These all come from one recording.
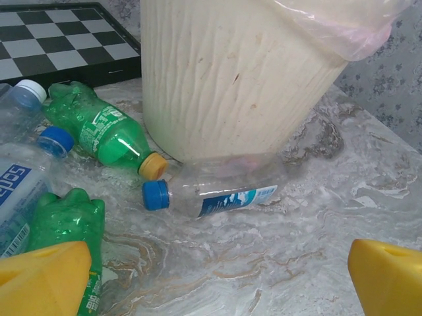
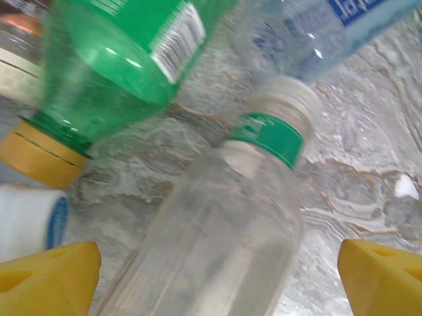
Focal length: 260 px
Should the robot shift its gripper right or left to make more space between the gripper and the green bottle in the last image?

Right

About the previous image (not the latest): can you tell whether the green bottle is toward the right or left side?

Left

